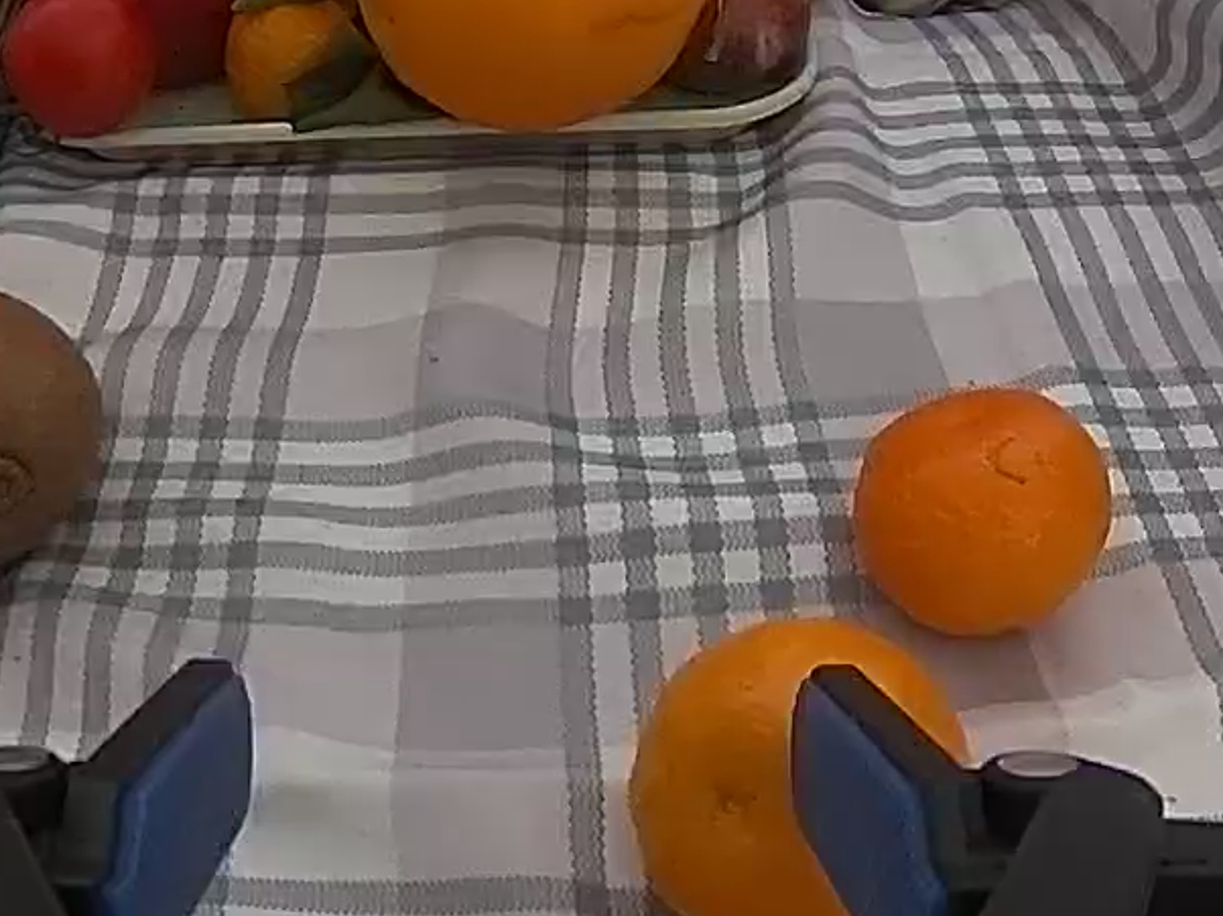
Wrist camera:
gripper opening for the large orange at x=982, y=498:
3.9 centimetres
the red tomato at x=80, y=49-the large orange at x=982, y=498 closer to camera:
The large orange
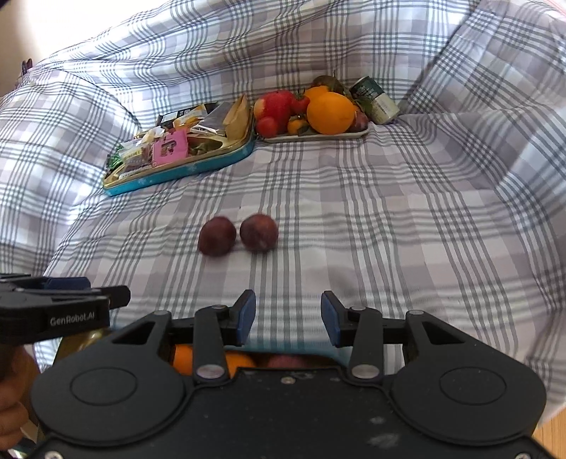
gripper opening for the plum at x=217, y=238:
3.7 centimetres
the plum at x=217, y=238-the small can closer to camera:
The plum
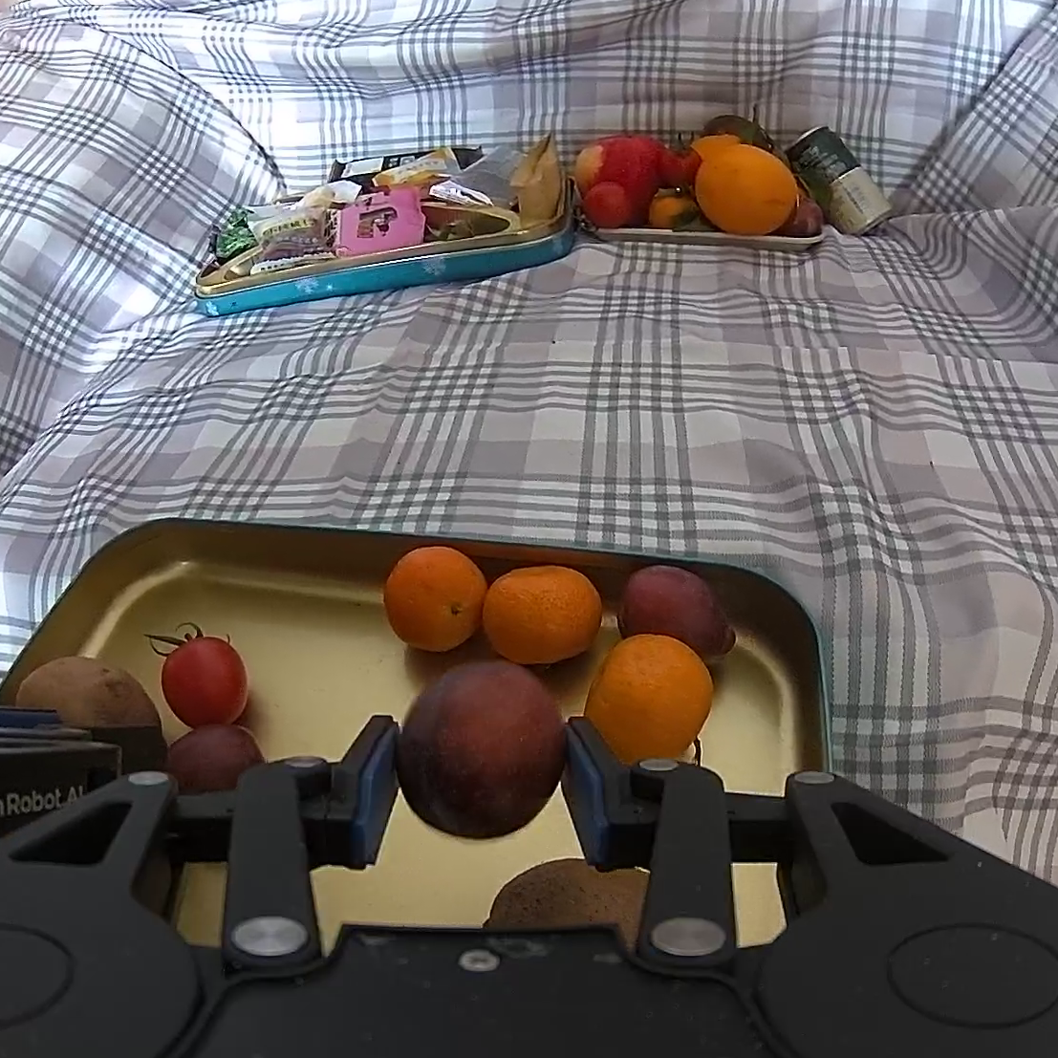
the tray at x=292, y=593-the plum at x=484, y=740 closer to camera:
The plum
